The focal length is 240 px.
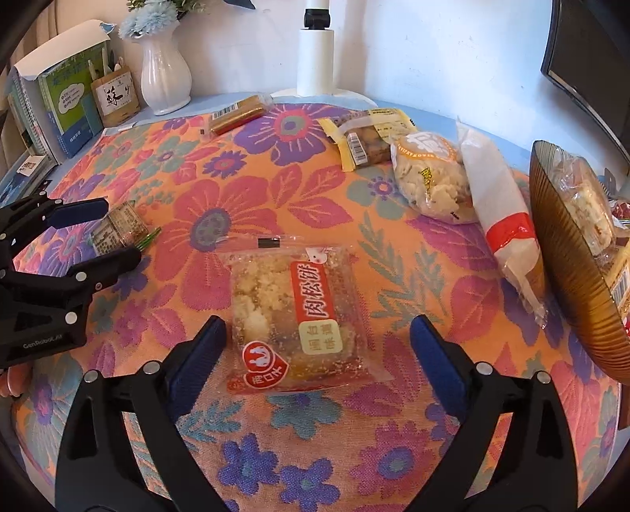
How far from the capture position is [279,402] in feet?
0.316

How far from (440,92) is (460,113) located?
0.050 metres

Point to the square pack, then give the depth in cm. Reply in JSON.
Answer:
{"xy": [117, 230], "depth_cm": 13.2}

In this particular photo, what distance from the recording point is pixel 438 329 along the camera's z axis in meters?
0.118

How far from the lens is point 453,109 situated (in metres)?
0.307

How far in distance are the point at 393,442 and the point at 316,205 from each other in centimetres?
15.1

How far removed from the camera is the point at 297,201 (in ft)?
0.560

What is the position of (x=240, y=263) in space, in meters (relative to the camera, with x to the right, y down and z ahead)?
(-0.035, 0.006, 0.114)

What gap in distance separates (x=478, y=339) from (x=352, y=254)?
94 mm

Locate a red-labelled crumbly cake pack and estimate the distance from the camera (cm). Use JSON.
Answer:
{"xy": [299, 315], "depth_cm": 9.3}

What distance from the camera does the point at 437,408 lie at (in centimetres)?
9.2

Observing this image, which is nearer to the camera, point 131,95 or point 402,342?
point 402,342

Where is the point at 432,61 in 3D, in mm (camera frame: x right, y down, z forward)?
(180, -289, 254)

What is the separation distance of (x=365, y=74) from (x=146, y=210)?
0.353 m

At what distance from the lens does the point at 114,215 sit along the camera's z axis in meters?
0.140

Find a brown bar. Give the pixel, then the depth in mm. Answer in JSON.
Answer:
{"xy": [236, 114], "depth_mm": 221}

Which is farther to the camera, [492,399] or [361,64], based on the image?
[361,64]

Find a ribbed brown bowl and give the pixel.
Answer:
[570, 275]

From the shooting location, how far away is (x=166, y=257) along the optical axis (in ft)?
0.463

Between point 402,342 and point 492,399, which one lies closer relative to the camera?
point 492,399

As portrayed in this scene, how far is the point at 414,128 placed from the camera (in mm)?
200

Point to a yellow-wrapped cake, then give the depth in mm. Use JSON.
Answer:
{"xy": [365, 138], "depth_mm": 191}
